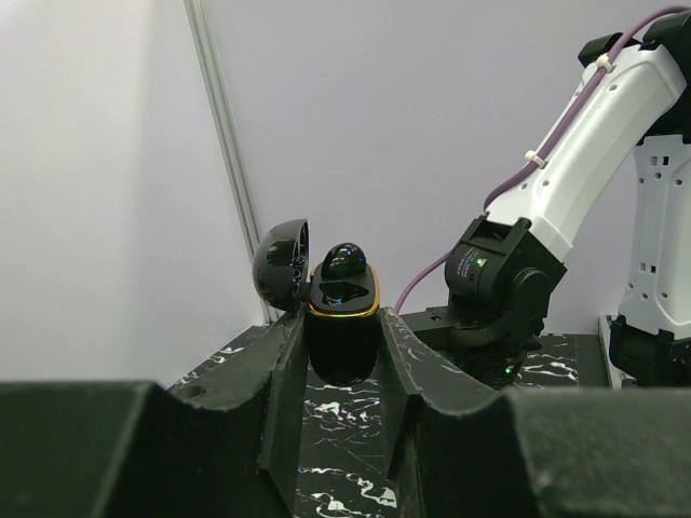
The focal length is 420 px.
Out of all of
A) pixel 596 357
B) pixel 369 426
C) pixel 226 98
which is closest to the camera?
pixel 369 426

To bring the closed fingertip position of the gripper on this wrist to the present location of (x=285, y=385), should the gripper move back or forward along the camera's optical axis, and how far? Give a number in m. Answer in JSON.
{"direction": "back", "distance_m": 0.063}

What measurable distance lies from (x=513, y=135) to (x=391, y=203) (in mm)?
257

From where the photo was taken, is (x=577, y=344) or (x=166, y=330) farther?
(x=166, y=330)

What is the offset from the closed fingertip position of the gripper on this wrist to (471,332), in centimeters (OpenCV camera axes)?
(9.7, 3.4, 17.1)

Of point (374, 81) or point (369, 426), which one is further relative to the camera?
point (374, 81)

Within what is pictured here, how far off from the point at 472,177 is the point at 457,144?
0.067 m

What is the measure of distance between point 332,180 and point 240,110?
0.868 feet

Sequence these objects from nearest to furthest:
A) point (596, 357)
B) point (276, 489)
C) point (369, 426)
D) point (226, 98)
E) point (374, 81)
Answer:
point (276, 489), point (369, 426), point (596, 357), point (374, 81), point (226, 98)

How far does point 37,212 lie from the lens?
0.614 metres

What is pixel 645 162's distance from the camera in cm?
39.3

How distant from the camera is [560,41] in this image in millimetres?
657

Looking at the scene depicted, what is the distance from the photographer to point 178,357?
33.07 inches

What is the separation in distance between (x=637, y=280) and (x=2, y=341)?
78.7 cm

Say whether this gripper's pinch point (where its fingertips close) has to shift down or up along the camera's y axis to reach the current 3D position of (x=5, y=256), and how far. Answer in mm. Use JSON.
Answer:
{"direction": "up", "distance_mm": 29}

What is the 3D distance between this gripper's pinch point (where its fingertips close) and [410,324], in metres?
0.187

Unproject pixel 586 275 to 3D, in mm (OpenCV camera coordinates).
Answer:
(435, 23, 758)

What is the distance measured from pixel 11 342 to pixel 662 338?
798 mm

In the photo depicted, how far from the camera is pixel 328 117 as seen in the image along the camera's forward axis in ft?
2.792

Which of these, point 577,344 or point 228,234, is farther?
point 228,234

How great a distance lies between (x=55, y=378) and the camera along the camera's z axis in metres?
0.632

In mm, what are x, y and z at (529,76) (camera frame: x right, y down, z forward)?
(301, -308, 688)

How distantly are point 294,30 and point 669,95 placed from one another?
0.689 metres

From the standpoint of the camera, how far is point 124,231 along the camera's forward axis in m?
0.742

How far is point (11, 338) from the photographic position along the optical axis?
581 millimetres

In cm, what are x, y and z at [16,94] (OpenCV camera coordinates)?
(-47.2, -24.1, 59.5)

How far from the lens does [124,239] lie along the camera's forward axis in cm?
74.1
